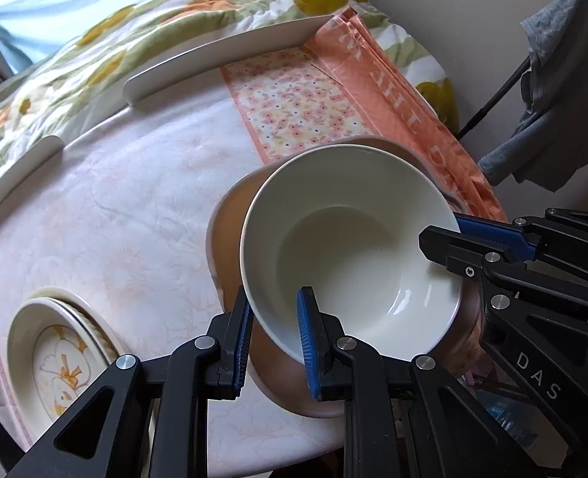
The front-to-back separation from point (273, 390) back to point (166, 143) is 10.3 cm.
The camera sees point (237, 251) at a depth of 13.7 cm.
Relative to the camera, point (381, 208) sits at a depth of 14.9 cm.
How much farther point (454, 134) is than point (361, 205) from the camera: 39.1 cm.
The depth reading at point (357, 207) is 15.2 cm.
